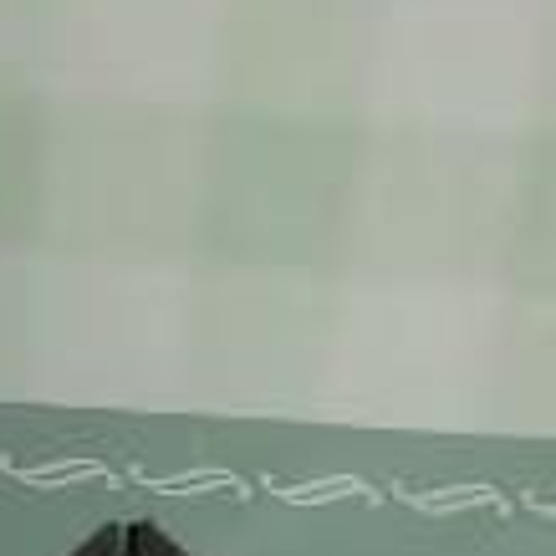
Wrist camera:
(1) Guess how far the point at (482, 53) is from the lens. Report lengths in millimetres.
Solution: about 320 millimetres
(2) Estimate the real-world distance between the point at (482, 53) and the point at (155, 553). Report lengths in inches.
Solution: about 7.5 inches
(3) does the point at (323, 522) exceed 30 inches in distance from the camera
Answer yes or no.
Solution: no
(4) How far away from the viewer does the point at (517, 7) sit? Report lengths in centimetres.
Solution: about 31.9 centimetres
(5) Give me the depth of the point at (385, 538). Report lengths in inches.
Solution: about 13.4 inches
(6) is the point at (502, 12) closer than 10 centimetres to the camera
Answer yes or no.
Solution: no
